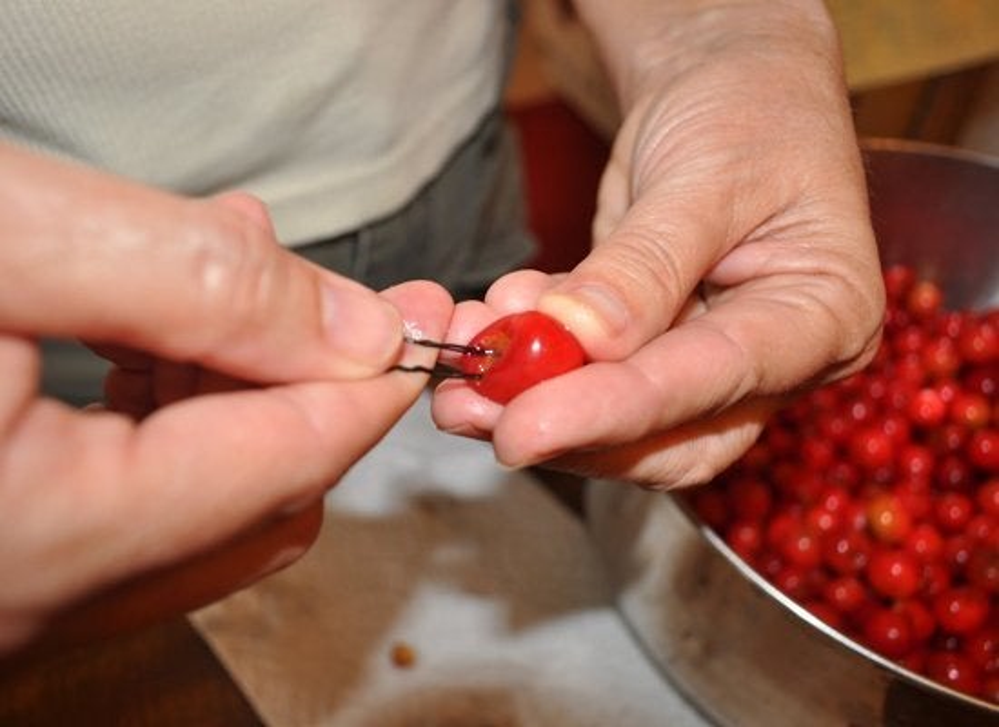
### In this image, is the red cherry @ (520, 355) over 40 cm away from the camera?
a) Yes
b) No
b)

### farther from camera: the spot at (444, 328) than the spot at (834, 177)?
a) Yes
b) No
b)

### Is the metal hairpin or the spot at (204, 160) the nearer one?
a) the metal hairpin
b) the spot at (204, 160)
a)

